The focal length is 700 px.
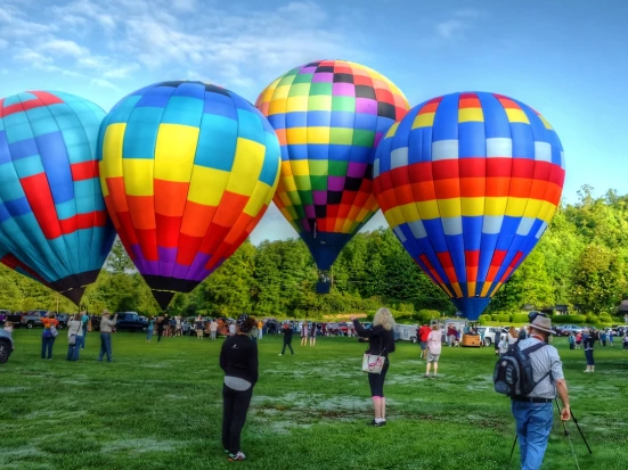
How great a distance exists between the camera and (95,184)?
2264 centimetres

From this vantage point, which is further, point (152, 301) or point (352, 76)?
point (152, 301)

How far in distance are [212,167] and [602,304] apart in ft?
179

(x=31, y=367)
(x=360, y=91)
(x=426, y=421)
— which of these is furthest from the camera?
(x=360, y=91)

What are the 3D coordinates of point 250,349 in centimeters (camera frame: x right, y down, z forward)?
(-70, 125, 762)

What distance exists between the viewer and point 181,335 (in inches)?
1766

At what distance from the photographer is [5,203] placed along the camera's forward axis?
71.3 feet

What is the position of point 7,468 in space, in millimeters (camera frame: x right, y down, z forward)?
(-3031, 2310, 6826)

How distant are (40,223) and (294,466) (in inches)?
678

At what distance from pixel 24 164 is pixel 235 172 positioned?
6.55 meters

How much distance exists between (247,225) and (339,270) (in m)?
54.1

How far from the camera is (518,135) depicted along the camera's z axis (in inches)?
963

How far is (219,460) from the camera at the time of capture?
7327mm

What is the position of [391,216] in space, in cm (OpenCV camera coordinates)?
(297, -70, 2703)

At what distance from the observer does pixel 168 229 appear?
853 inches

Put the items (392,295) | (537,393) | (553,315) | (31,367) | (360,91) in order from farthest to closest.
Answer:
(392,295) > (553,315) > (360,91) > (31,367) > (537,393)

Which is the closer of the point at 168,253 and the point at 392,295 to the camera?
the point at 168,253

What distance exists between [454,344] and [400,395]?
25.0m

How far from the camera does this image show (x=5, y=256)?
2377 centimetres

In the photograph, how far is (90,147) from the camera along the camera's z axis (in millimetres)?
22620

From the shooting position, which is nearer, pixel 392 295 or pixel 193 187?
pixel 193 187

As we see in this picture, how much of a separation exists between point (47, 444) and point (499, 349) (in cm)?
2194

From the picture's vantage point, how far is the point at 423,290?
2810 inches
